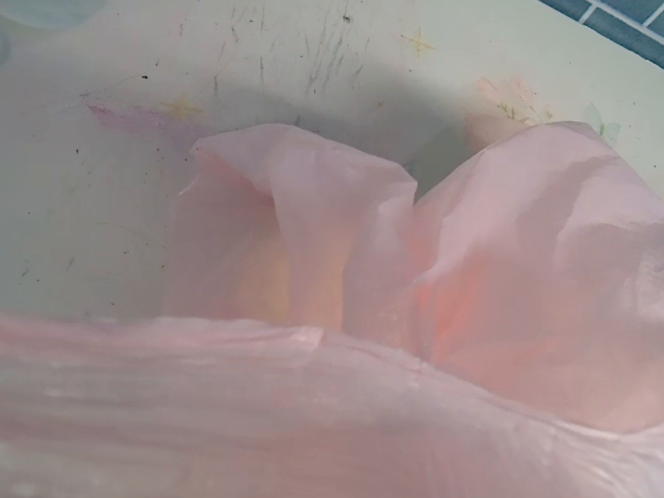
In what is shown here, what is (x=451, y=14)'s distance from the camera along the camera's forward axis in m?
0.431

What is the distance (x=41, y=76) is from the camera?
1.072 ft

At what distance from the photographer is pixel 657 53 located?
50.6 centimetres

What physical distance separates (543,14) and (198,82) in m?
0.344

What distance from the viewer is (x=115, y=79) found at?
0.336m

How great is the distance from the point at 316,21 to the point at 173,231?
0.638ft

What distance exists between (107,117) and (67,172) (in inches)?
1.58

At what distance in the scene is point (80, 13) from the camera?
0.348m

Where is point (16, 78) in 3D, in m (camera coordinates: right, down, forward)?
(-0.173, -0.089, 0.323)

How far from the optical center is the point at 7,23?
1.099ft

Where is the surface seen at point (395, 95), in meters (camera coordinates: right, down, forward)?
(0.054, -0.113, 0.384)

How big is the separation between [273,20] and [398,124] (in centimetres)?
11.4

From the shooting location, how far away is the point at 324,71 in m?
0.375

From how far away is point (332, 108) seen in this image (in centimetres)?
36.4

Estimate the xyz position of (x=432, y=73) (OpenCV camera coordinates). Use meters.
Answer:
(0.088, -0.137, 0.402)

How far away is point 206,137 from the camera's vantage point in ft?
1.088

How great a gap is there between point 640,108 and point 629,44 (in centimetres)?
9.5

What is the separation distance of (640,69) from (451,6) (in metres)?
0.237
